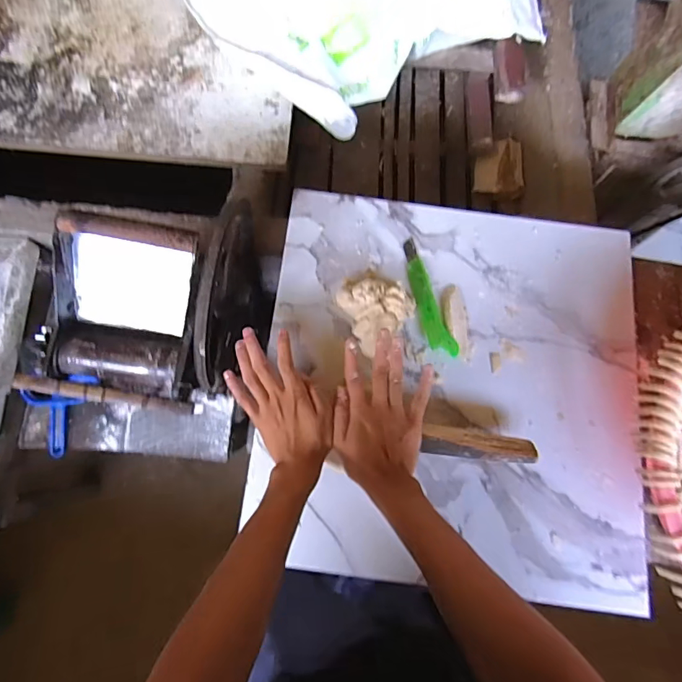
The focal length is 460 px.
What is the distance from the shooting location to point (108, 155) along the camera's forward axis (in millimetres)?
862

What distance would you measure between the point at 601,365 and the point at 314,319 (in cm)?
39.2

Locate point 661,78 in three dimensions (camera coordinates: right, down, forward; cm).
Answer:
(55.0, -45.4, 78.0)

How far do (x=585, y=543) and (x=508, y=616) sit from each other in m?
0.254

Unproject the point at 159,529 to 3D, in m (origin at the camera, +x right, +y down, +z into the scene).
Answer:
(-0.513, 0.522, 1.313)

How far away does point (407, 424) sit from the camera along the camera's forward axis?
0.539m

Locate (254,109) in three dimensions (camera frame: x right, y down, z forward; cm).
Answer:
(-18.1, -48.2, 90.5)

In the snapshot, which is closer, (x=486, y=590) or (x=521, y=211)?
(x=486, y=590)

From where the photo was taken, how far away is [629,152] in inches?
36.76

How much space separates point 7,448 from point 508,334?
0.901 metres

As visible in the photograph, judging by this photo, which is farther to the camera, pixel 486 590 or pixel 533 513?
pixel 533 513

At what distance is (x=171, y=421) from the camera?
31.69 inches

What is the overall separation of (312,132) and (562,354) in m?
0.752

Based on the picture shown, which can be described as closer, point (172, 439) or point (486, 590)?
point (486, 590)

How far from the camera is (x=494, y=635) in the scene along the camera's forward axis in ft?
1.317

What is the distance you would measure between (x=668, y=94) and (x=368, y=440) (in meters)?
0.818

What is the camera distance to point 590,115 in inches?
37.84

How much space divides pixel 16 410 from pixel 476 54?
120.9 centimetres

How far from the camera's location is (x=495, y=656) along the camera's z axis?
0.395 meters

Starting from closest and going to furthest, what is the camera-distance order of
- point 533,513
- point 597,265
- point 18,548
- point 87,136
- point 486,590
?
point 486,590, point 533,513, point 597,265, point 87,136, point 18,548

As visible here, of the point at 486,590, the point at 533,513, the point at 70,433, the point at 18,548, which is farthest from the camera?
the point at 18,548

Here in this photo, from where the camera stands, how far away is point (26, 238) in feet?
2.796

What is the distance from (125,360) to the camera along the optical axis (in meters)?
0.583
